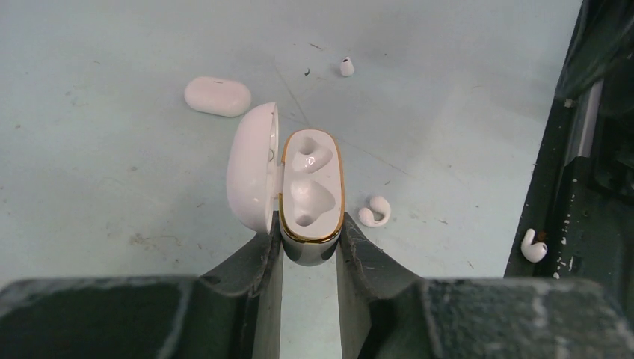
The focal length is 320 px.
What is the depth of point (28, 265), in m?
0.246
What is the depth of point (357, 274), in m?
0.079
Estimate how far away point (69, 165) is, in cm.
29.3
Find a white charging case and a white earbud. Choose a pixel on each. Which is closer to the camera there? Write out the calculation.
White charging case: at (300, 179), depth ≈ 11.7 cm
White earbud: at (379, 205), depth ≈ 26.8 cm
Depths: 11.7 < 26.8
Closer to the camera: white charging case
